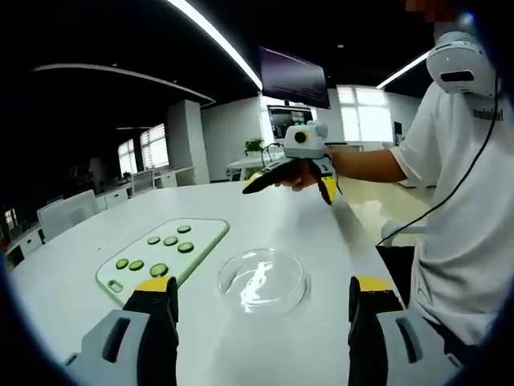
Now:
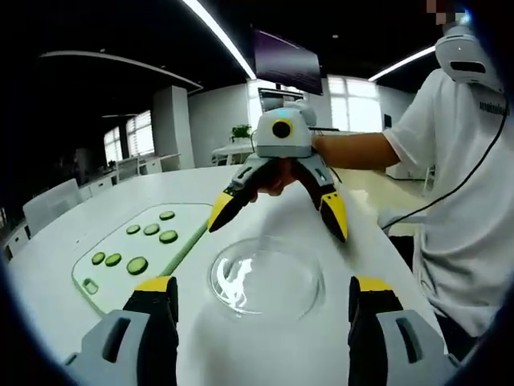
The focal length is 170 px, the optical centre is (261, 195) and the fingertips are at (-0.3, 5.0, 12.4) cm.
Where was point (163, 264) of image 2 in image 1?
[181, 270]
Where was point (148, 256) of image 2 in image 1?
[168, 263]
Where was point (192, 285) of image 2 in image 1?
[205, 286]
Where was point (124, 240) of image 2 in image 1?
[146, 249]
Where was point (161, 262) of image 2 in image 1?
[179, 268]
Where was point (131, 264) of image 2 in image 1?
[153, 269]
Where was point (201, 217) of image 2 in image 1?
[215, 231]
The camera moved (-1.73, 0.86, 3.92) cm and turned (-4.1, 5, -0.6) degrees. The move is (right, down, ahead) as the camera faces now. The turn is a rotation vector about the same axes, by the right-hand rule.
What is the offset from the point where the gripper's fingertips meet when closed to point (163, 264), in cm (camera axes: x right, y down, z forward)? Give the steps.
Match in image 1: (181, 270)
Lens distortion: too large to triangulate
Depth by eye ≈ 16.7 cm
Right of the camera ≈ -11.8 cm
Down from the camera ≈ 8.3 cm
From the fingertips = (right, down, depth) − fingertips = (-11.8, 8.3, 16.7) − (-0.3, 5.0, 12.4) = (-11.5, 3.3, 4.3) cm
Between the fingers? no
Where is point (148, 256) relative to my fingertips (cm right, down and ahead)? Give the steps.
Match in image 1: (168, 263)
Lens distortion: too large to triangulate
Depth by eye ≈ 18.0 cm
Right of the camera ≈ -15.2 cm
Down from the camera ≈ 8.1 cm
From the fingertips = (right, down, depth) − fingertips = (-15.2, 8.1, 18.0) − (-0.3, 5.0, 12.4) = (-14.9, 3.1, 5.6) cm
Between the fingers? no
